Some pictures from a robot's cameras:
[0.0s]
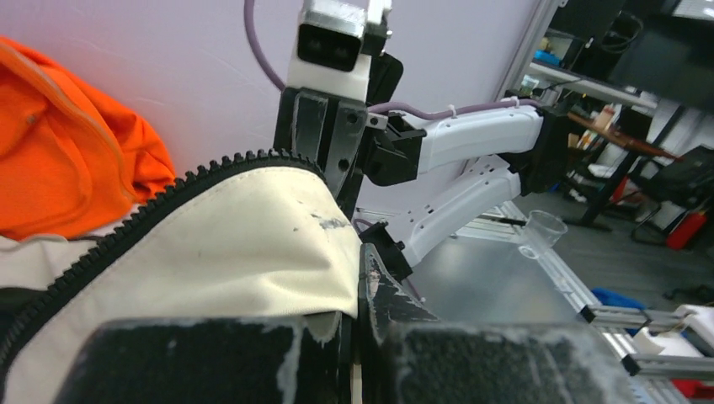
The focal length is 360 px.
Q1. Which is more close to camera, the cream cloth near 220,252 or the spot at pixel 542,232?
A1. the cream cloth near 220,252

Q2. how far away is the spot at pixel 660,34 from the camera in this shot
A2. 3548 mm

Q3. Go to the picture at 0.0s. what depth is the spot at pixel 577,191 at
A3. 3527 mm

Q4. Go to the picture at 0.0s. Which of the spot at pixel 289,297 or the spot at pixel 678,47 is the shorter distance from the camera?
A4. the spot at pixel 289,297

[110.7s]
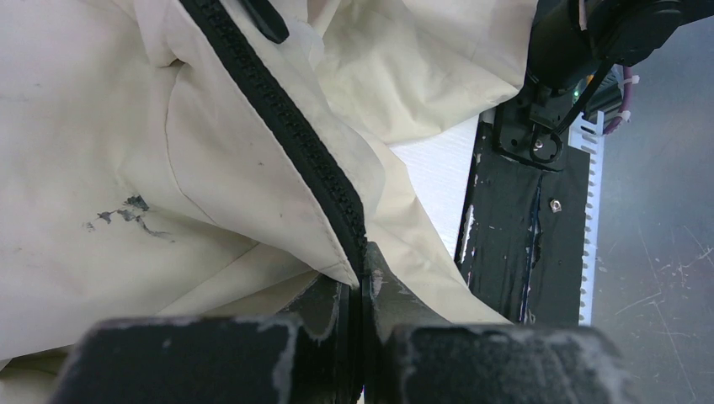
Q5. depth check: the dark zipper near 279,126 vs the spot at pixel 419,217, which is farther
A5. the spot at pixel 419,217

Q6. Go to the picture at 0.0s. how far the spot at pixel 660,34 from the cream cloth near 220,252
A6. 4855 mm

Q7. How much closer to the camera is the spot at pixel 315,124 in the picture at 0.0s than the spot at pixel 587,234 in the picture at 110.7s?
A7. 70 mm

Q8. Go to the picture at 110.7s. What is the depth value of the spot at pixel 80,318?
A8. 157 mm

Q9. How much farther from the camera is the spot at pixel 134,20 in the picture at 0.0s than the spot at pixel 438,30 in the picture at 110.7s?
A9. 299 mm

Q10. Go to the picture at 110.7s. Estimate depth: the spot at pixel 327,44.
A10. 260 mm

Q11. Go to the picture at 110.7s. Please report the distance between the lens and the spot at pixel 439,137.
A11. 294 mm

